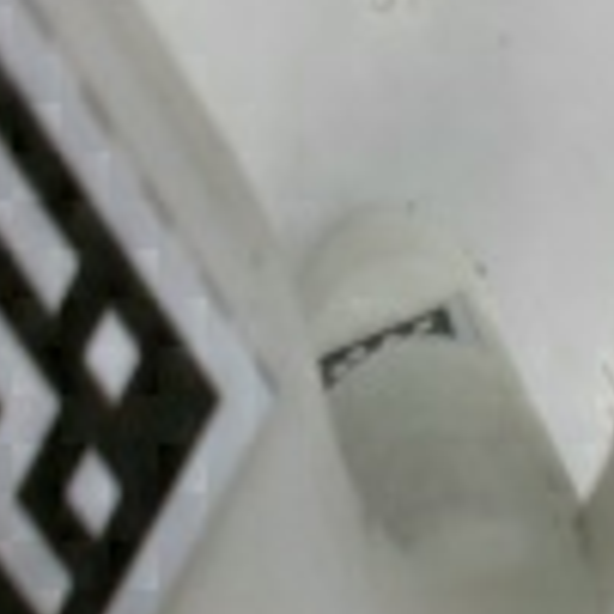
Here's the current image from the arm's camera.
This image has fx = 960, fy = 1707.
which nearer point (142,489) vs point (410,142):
point (142,489)
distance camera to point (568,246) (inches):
6.9
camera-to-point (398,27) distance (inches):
6.8
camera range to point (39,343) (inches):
2.4
